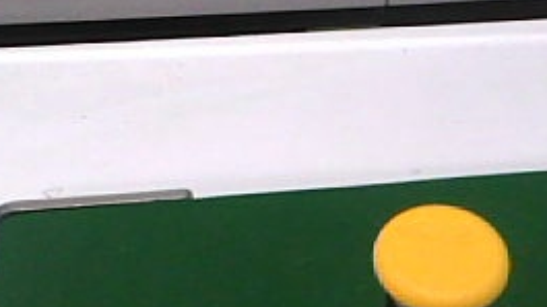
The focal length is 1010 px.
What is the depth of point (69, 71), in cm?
56.2
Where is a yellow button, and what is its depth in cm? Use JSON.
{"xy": [440, 258], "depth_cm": 28.6}
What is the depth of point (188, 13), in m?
0.583
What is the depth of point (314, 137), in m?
0.522
